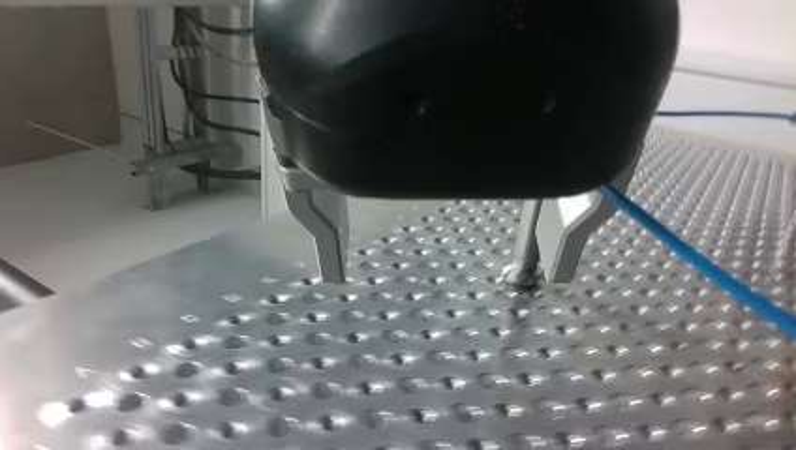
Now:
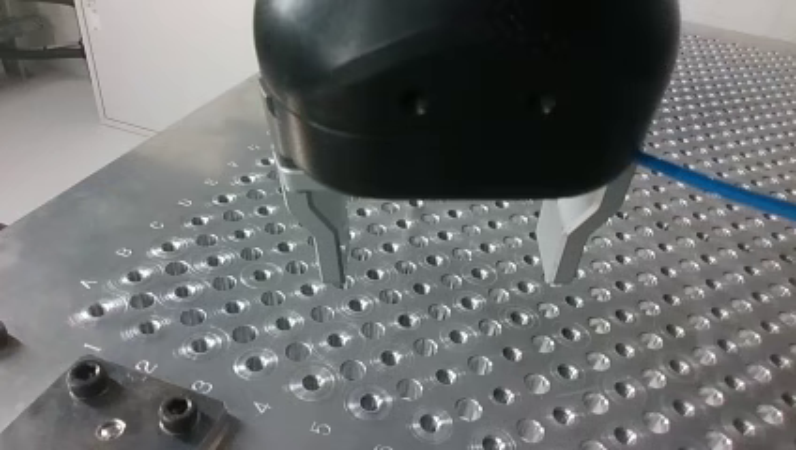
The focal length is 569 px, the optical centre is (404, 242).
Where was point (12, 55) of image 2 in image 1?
[206, 173]
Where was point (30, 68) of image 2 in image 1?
[217, 185]
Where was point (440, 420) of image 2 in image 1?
out of view
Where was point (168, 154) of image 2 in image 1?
[252, 242]
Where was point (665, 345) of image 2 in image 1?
out of view
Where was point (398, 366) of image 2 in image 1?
out of view
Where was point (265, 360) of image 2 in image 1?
out of view
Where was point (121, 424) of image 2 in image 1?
out of view
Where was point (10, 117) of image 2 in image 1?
[191, 224]
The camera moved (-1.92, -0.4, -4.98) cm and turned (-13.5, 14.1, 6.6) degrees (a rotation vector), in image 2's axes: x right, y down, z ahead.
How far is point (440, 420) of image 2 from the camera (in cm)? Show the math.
In image 1: out of view, so can't triangulate
Depth by eye ~ 18.0 cm
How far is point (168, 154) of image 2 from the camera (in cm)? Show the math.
In image 1: (252, 242)
Lens distortion: small
Corrected for the turn = (252, 242) rotated by (13.5, -14.1, -6.6) degrees = (74, 127)
Parallax in x = 74 - 168 = -94 px
Pixels from centre = 74 - 404 = -330 px
Depth = (focal length * move right - pixels from centre * move ahead) / parallax = (569 * (-1.92) - (-330) * (-4.98)) / (-94) = (-1092.48 - 1643.4) / (-94) = -2735.88 / (-94) = 29.1 cm
